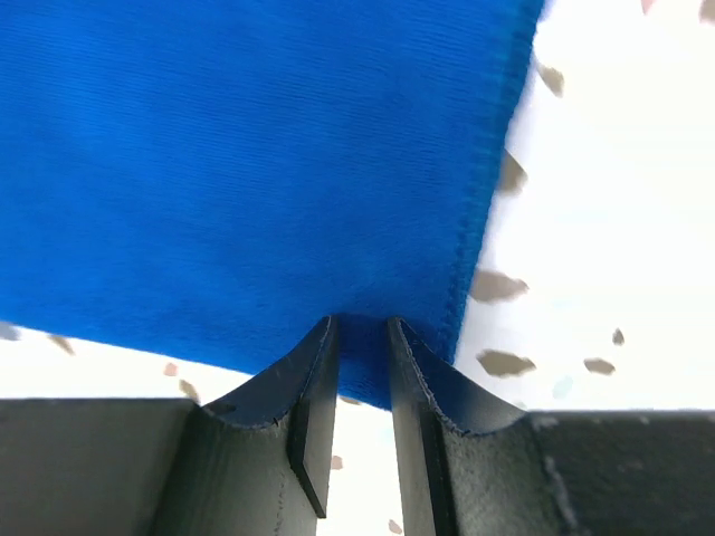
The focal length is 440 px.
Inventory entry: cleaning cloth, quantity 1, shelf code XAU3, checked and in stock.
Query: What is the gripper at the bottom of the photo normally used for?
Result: It is used for grasping and holding objects.
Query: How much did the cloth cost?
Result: Can't tell from the photo.
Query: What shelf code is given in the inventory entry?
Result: XAU3
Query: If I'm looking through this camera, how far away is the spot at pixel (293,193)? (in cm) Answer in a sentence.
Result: It's roughly 14 cm from the lens.
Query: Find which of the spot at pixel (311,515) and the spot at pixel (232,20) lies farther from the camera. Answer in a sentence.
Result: It's the spot at pixel (232,20).
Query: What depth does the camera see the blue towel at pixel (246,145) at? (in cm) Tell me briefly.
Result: Maybe 14 cm.
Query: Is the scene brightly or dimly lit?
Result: Brightly lit.
